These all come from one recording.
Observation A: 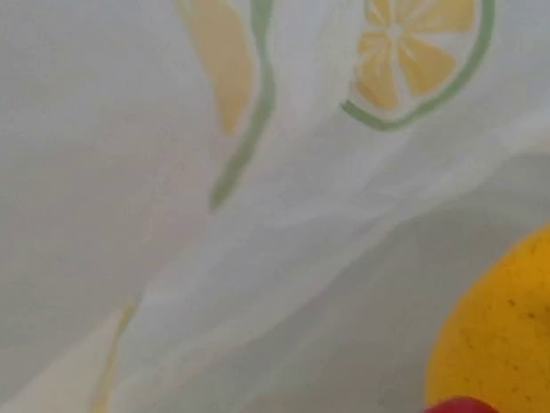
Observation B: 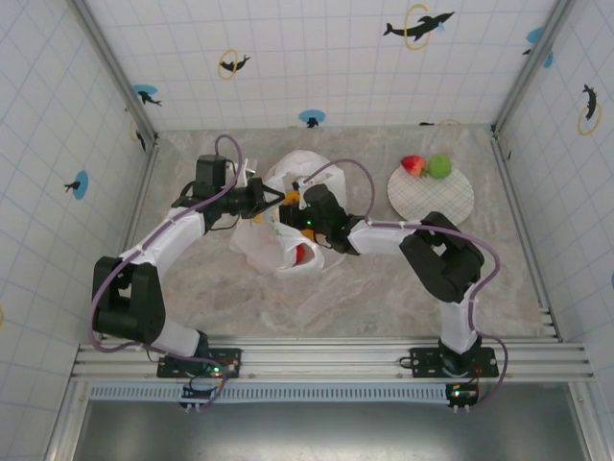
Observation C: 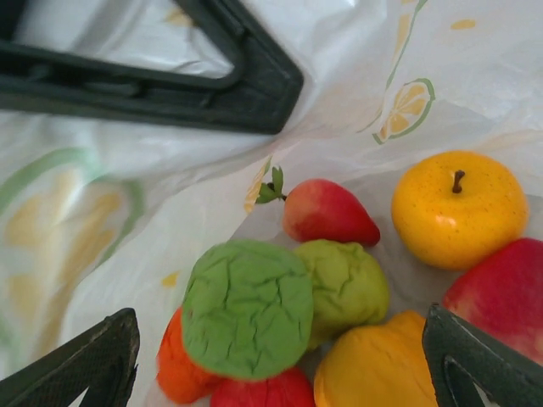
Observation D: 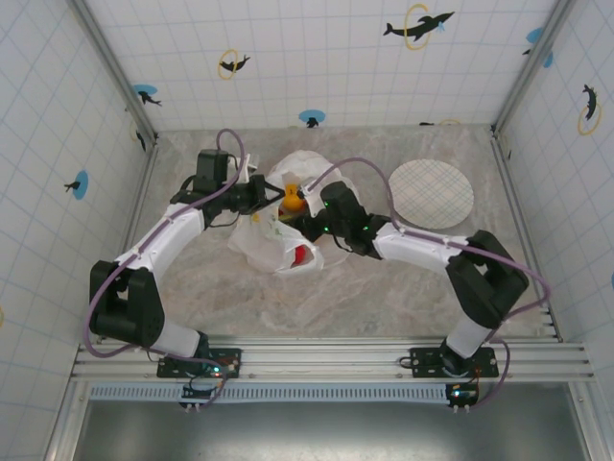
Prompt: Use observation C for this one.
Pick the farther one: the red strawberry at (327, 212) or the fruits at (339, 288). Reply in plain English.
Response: From the camera's viewpoint, the farther of the red strawberry at (327, 212) and the fruits at (339, 288) is the red strawberry.

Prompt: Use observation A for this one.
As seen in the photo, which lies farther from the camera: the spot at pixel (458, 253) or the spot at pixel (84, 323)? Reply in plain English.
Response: Comparing how far the spot at pixel (458, 253) and the spot at pixel (84, 323) are from the camera, the farther is the spot at pixel (84, 323).

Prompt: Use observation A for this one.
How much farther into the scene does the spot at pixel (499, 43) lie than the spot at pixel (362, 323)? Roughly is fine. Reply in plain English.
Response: Relative to the spot at pixel (362, 323), the spot at pixel (499, 43) is further back by 4 cm.

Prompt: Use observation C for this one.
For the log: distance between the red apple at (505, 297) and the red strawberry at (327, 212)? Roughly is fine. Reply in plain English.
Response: The red apple at (505, 297) and the red strawberry at (327, 212) are 11 cm apart.

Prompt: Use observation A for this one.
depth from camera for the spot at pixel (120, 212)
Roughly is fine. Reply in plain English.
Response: The spot at pixel (120, 212) lies at roughly 28 cm from the camera.

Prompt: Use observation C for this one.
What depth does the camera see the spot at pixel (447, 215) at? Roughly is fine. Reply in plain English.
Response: From the lens, the spot at pixel (447, 215) is about 19 cm away.

